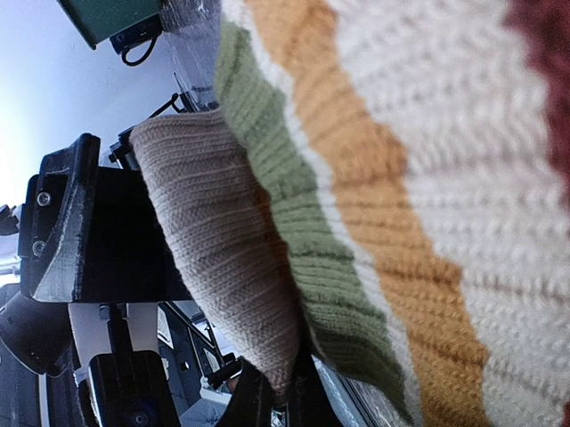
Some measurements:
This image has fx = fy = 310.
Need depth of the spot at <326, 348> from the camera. 8.1 cm.
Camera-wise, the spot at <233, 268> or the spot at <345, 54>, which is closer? The spot at <345, 54>.
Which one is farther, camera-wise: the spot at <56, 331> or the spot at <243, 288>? The spot at <56, 331>.
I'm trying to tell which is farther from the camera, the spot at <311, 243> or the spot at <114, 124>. The spot at <114, 124>.
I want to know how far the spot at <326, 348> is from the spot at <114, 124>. 92.5 cm.
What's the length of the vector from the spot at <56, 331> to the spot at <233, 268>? 17.1 cm.
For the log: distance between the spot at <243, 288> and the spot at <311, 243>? 2.3 cm.
